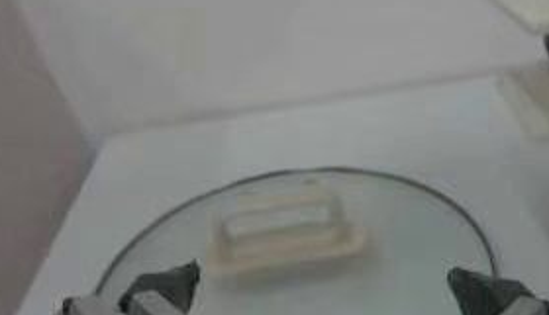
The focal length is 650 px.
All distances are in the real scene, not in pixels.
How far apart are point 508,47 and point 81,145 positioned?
487 millimetres

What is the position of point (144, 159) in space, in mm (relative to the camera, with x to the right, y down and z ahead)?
(-130, 1, 655)

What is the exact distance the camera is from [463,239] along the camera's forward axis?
45.9cm

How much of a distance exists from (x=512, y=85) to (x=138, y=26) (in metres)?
0.424

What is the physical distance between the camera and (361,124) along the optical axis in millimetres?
638

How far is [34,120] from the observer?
2.401ft

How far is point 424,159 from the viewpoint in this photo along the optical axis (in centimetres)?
56.1

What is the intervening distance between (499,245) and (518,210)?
0.043 metres

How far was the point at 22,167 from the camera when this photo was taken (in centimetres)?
76.2

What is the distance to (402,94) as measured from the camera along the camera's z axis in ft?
2.206

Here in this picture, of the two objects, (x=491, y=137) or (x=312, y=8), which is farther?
(x=312, y=8)

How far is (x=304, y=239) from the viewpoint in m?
0.438

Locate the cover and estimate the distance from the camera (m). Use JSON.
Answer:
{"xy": [291, 237], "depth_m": 0.440}

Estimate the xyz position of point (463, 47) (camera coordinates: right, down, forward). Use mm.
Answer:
(202, -117, 673)

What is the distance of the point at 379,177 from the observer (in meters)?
0.544

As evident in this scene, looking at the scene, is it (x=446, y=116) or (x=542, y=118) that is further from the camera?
(x=446, y=116)

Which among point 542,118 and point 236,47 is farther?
point 236,47

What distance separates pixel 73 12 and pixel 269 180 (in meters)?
0.283
